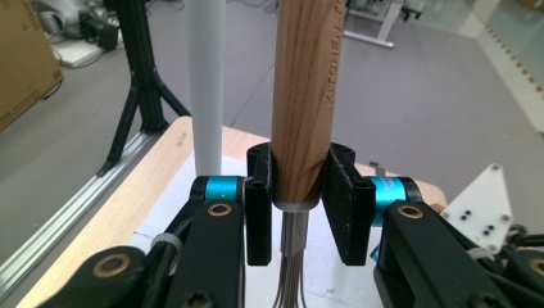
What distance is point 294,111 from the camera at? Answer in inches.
4 inches.
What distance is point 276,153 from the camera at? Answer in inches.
4 inches.
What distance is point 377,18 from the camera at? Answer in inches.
128 inches.
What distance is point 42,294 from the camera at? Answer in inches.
13 inches.
